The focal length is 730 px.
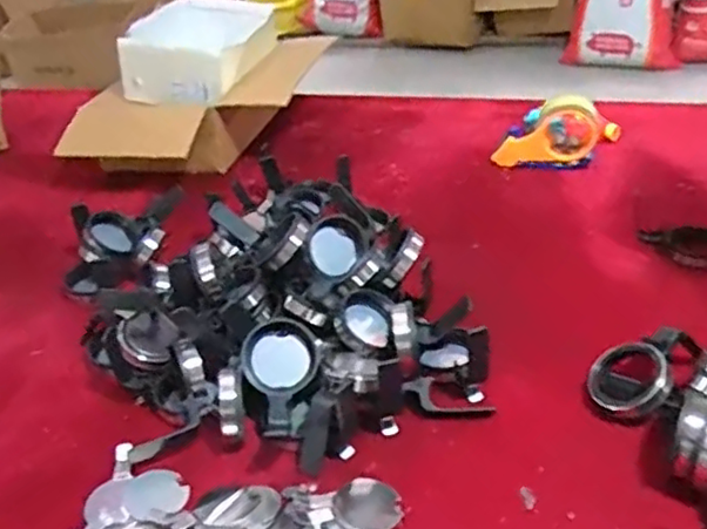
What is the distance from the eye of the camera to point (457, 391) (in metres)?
0.711

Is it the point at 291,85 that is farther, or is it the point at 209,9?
the point at 209,9

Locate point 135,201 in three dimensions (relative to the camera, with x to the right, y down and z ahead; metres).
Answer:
(-0.385, -0.112, 1.283)

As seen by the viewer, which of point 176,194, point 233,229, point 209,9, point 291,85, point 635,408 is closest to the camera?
point 635,408

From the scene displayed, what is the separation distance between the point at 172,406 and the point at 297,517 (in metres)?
0.201

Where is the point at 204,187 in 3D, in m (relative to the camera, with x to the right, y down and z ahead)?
(-0.225, -0.117, 1.097)

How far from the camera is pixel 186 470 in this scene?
687 millimetres

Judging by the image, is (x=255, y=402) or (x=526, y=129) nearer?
(x=255, y=402)

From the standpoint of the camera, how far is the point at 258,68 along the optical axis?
1.344 m

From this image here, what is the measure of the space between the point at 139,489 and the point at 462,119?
892mm

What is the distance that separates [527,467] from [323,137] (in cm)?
90.3

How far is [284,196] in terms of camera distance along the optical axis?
3.350ft

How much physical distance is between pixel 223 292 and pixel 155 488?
21.8 centimetres

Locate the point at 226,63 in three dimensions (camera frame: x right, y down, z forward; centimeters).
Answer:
(-21.6, -34.0, 122.7)

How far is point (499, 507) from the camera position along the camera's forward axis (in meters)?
0.608

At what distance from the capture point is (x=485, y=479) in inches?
25.01

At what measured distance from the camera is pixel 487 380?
0.726 m

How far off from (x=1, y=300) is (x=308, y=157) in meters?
0.605

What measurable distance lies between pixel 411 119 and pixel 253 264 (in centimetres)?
65.2

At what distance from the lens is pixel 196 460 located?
27.25 inches

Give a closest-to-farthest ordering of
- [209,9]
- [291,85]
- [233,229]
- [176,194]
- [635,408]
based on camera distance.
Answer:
[635,408] < [233,229] < [176,194] < [291,85] < [209,9]

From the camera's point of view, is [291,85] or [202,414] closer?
[202,414]

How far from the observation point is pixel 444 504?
0.616m
